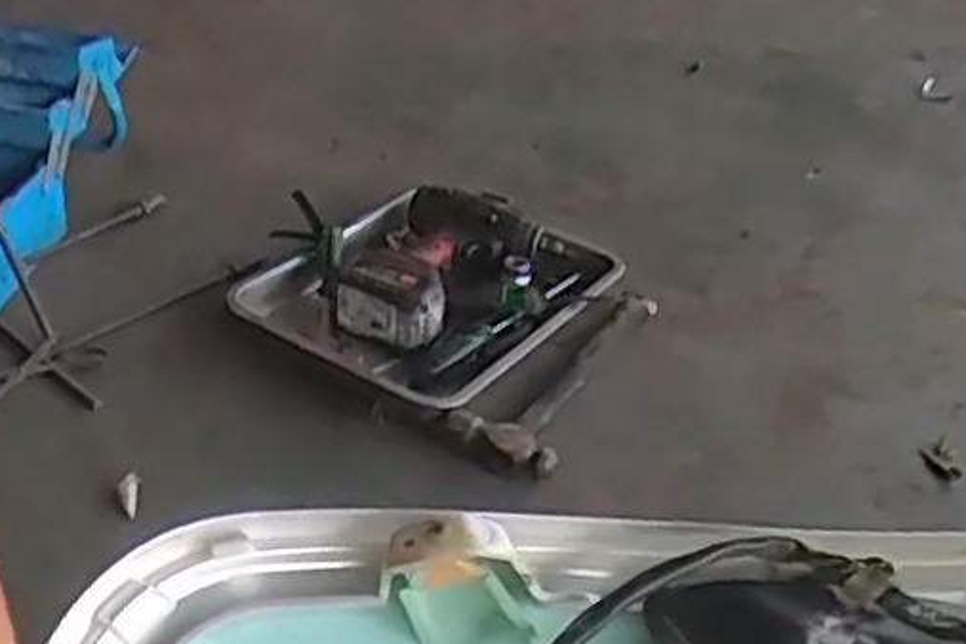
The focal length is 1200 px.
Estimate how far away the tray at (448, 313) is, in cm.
127.0
